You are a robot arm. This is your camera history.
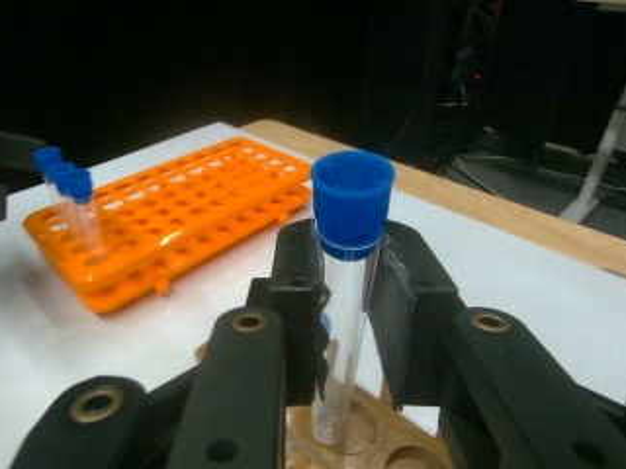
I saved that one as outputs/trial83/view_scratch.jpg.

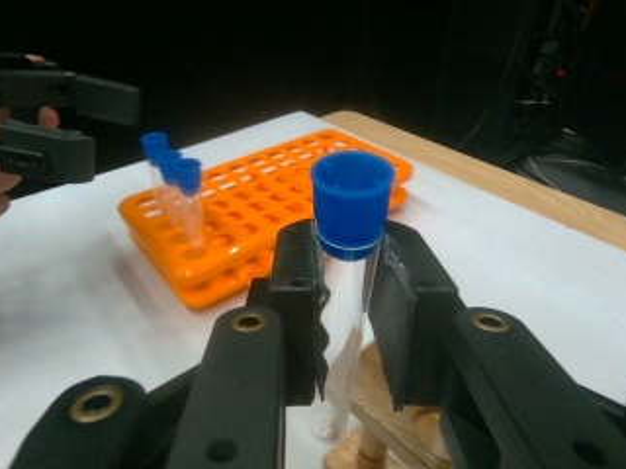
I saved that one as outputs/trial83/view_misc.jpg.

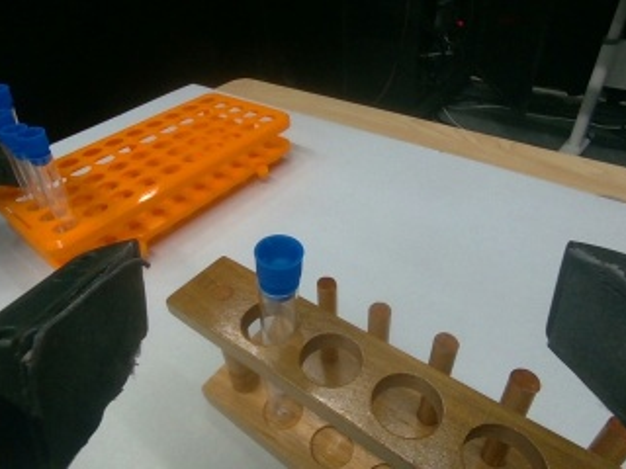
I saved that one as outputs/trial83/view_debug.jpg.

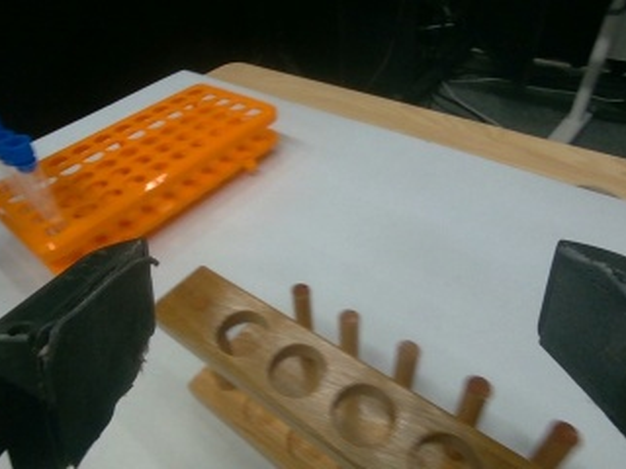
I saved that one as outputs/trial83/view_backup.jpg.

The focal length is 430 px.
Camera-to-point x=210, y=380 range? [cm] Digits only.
24.0

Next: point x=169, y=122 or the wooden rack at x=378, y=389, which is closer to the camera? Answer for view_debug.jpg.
wooden rack at x=378, y=389

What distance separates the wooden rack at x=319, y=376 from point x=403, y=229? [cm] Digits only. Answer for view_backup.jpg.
19.7

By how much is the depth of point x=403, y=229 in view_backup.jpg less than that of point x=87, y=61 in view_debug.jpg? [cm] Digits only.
76.2

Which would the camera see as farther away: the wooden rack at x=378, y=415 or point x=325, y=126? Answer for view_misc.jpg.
point x=325, y=126

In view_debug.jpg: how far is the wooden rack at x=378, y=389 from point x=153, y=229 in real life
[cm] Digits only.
24.0

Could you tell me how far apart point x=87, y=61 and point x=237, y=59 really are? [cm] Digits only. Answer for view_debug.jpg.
62.5

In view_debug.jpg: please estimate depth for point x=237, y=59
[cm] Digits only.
160.3

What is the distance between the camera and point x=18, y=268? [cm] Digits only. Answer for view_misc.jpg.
35.6

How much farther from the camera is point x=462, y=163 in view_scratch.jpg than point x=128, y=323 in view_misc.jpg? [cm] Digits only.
163.7

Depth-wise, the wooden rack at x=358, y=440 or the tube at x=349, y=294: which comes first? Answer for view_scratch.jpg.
tube

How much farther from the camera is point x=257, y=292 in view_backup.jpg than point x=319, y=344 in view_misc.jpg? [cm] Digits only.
21.5

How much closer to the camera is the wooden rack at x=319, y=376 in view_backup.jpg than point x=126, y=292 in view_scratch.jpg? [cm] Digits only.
15.5

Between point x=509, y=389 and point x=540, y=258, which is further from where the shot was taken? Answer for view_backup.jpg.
point x=540, y=258

